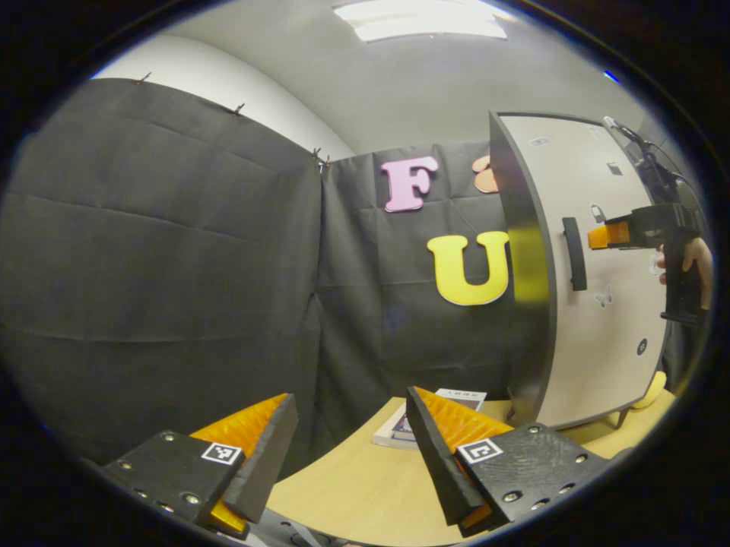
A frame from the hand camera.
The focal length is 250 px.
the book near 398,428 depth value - 54.4 cm
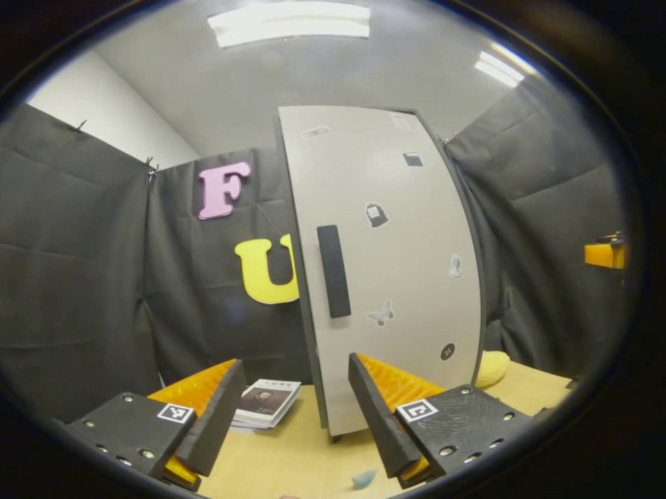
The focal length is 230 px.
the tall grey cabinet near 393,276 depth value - 39.2 cm
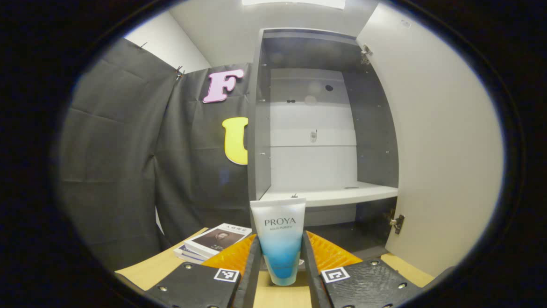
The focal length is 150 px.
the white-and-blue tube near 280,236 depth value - 12.3 cm
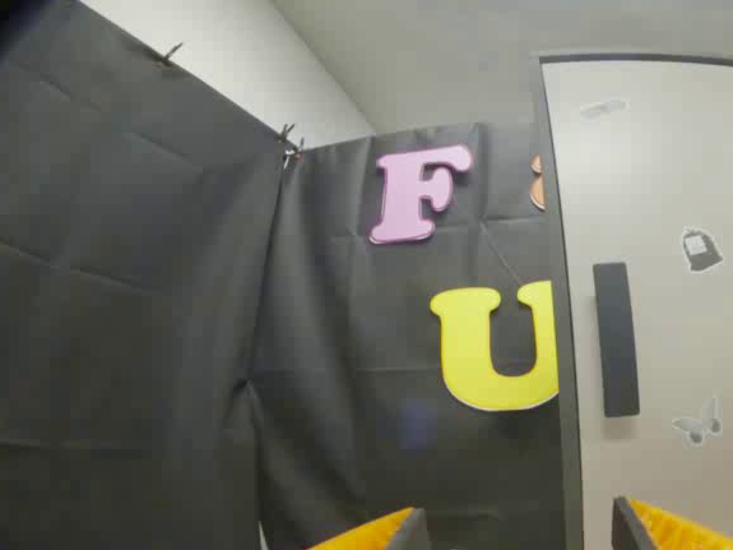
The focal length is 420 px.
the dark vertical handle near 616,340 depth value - 27.4 cm
